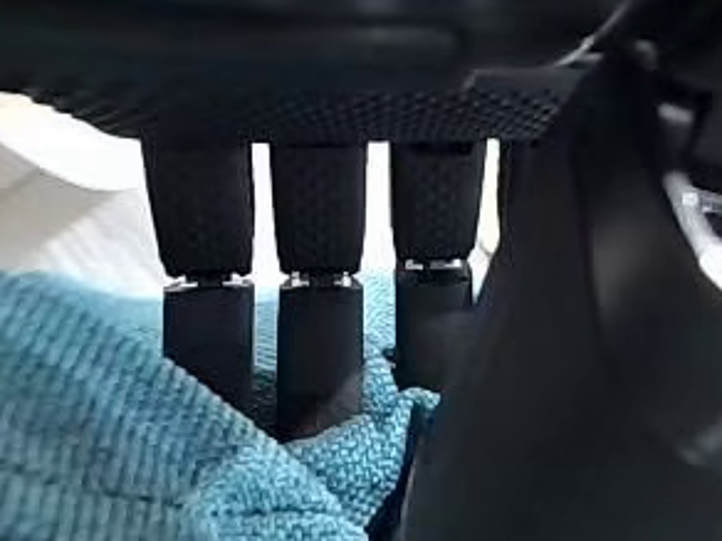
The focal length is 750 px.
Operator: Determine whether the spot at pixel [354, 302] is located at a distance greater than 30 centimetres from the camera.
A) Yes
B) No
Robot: B)
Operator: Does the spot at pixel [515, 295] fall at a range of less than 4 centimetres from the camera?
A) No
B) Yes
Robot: A)
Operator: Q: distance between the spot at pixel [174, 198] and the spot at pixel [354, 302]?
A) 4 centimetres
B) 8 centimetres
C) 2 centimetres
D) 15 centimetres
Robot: A)
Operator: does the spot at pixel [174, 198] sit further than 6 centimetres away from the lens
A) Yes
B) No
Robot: A)
